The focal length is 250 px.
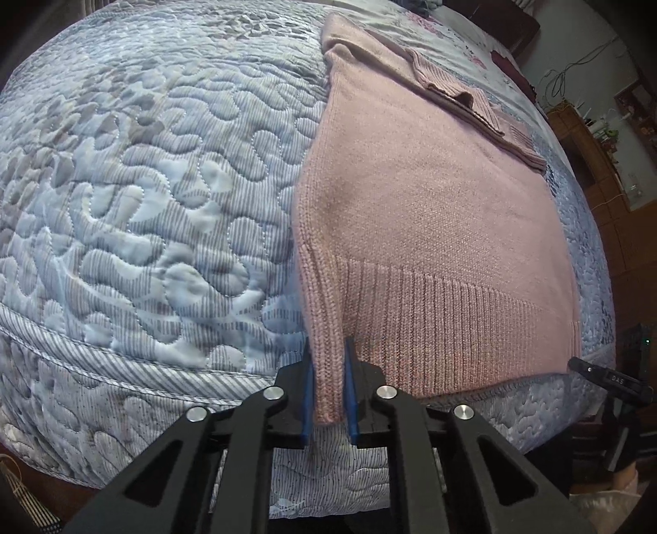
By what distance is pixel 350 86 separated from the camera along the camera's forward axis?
18.7cm

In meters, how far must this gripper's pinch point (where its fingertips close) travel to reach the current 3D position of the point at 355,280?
0.04

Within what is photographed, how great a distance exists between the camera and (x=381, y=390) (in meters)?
0.08

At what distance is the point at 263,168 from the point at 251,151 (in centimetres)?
1.4

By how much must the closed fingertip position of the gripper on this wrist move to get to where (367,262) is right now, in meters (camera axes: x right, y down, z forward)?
(0.022, -0.044, 0.005)

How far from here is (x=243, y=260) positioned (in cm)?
11.9

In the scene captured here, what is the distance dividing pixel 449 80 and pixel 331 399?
1.627ft

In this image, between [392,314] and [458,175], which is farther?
[458,175]

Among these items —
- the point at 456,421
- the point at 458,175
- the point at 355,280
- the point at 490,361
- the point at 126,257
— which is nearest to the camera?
the point at 456,421

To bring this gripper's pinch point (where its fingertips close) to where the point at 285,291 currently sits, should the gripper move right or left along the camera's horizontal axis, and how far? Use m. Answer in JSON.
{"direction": "left", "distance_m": 0.022}

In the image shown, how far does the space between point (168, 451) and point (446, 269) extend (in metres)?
0.18

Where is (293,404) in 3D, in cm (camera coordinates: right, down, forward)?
(-1.1, 4.1, 7.5)

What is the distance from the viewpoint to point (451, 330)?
14.8cm

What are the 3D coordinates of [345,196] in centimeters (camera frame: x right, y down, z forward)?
(1.0, -4.8, 14.0)

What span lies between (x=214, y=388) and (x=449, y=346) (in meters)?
0.14

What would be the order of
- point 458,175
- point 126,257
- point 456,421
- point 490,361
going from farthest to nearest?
point 458,175
point 490,361
point 126,257
point 456,421

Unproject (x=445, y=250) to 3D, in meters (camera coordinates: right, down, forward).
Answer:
(0.083, -0.021, 0.163)

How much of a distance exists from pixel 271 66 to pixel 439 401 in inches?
11.76

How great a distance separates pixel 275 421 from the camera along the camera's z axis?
2.63 inches

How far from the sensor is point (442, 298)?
0.15 metres

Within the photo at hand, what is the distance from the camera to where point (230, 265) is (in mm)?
116

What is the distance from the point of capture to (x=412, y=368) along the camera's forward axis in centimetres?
13.2

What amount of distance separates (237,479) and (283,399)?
3.4cm

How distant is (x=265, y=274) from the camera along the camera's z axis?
12.3 centimetres

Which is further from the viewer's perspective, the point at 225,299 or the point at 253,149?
the point at 253,149

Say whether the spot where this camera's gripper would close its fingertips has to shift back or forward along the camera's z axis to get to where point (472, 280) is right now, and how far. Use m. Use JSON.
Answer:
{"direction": "forward", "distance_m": 0.036}

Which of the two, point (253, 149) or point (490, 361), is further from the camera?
point (490, 361)
